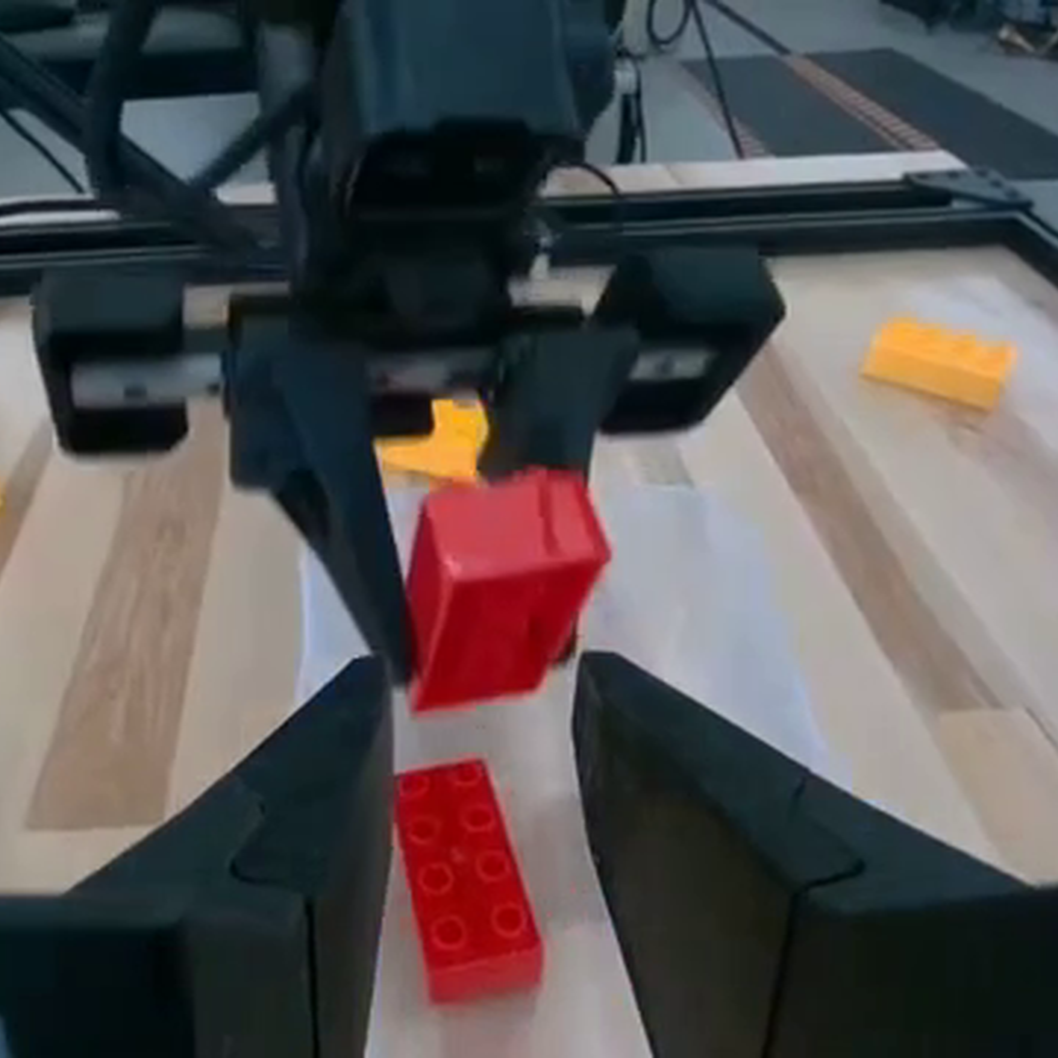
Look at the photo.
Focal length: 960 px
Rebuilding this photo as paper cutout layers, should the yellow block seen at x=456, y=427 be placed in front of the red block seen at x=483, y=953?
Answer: No.
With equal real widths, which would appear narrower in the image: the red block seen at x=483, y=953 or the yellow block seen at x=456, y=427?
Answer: The yellow block.
